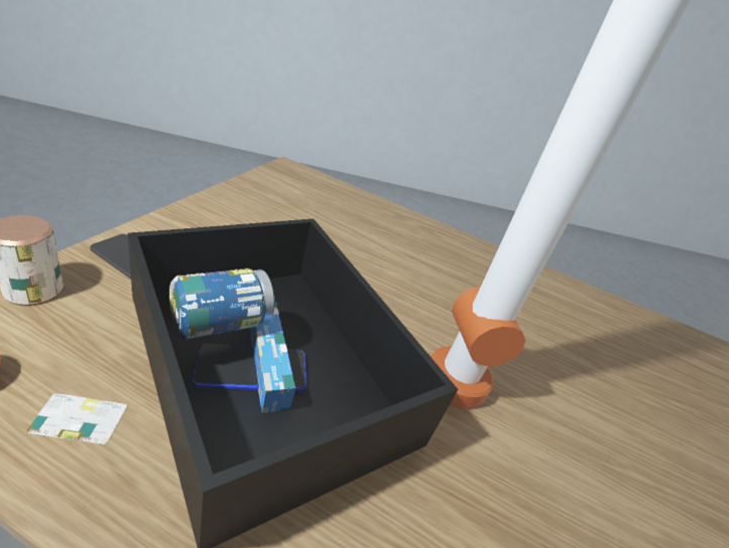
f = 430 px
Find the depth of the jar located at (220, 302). 53.8 centimeters.
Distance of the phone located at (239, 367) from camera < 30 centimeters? No.
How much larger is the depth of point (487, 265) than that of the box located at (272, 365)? 46.8 centimeters.
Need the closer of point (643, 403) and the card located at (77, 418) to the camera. The card located at (77, 418).
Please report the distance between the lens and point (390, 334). 60.1 centimeters.
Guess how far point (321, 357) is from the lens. 66.2 centimeters.
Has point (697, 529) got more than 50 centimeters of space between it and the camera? Yes.
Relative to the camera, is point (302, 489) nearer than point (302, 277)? Yes.
